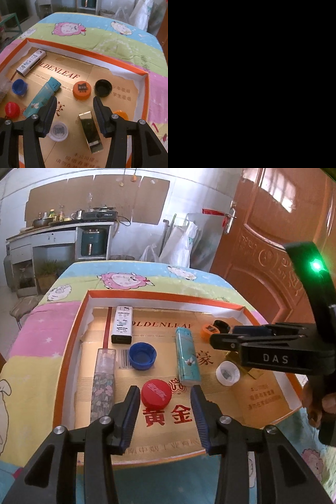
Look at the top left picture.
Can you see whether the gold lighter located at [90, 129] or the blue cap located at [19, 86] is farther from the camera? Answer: the blue cap
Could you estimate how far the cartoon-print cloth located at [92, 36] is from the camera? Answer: 26.2cm
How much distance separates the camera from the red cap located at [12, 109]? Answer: 12.8cm
